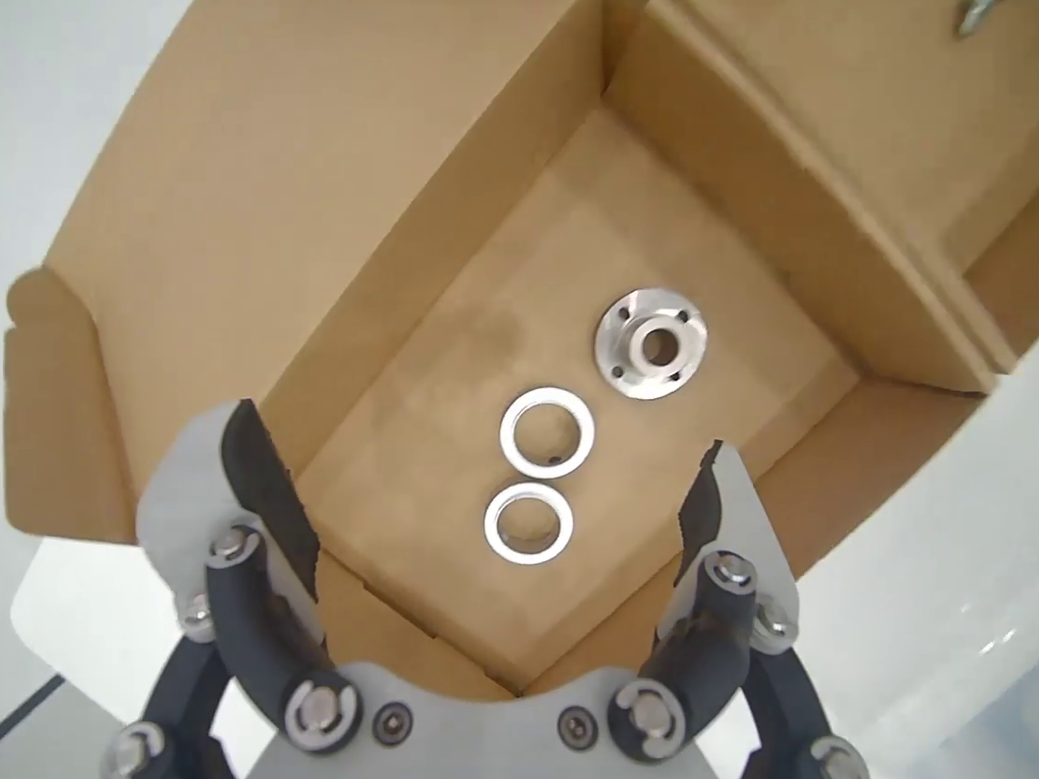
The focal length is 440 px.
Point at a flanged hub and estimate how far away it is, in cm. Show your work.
Pixel: (635, 364)
Opposite edges: (609, 383), (690, 302)
Apparent span = √((690 − 609)² + (383 − 302)²) = 115 px
Physical span ≈ 5.7 cm
Distance from the camera = focal length × physical span ÷ apparent span = 440 × 5.7 ÷ 115 = 21.8 cm
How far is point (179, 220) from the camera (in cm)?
24.6
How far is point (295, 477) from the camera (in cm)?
25.5
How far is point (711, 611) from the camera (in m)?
0.075
